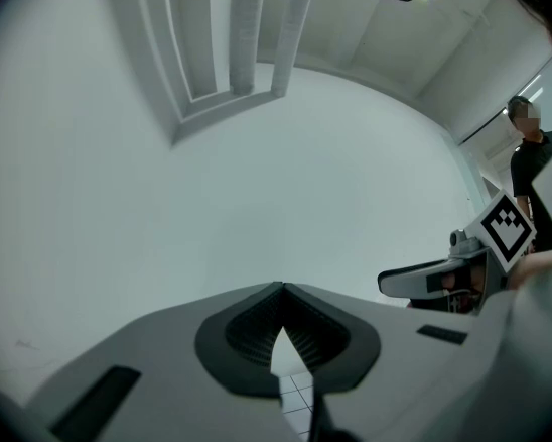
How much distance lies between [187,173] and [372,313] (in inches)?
26.16

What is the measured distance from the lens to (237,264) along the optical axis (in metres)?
0.48

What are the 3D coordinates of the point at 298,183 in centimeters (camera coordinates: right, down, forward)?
(9.0, -15.0, 58.4)

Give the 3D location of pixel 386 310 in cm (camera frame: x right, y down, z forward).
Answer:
(5.8, 4.9, 6.4)

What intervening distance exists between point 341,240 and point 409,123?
4.490 ft

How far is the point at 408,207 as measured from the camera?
636mm

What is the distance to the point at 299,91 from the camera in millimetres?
781

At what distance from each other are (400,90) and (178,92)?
118.27 inches

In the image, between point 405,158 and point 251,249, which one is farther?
point 405,158

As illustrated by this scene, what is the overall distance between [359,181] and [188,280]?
785mm

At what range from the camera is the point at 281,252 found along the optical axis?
50.5cm

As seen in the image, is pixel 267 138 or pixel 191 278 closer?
pixel 191 278

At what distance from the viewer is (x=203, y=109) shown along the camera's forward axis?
644 mm

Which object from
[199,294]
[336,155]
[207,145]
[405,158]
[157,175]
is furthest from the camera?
[405,158]

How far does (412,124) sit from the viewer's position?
91.9cm

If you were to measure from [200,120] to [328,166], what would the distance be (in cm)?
66.2

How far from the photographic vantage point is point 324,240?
1.750 ft

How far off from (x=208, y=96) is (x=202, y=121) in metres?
0.24

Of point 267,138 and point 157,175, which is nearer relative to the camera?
point 157,175

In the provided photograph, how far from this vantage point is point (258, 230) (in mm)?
516

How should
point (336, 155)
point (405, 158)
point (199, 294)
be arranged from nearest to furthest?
point (199, 294) → point (336, 155) → point (405, 158)

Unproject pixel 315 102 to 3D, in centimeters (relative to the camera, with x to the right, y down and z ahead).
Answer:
(24.2, -73.0, 76.2)

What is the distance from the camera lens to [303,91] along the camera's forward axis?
30.94 inches
